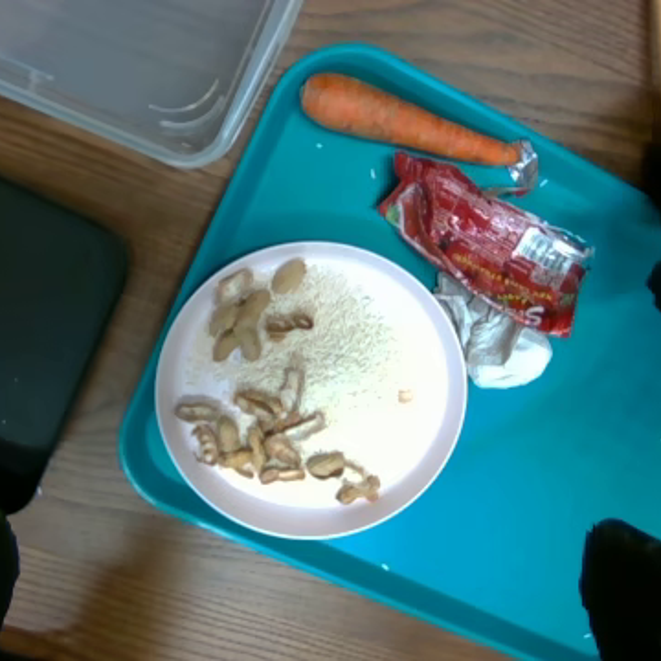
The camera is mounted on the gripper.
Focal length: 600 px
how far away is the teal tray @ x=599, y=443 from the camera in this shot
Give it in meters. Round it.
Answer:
0.39 m
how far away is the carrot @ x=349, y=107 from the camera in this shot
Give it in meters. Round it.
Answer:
0.32 m
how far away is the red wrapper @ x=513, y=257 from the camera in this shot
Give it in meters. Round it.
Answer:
0.35 m
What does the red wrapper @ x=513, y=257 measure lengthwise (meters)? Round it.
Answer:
0.12 m
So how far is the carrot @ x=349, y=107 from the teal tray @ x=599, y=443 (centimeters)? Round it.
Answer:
27 cm
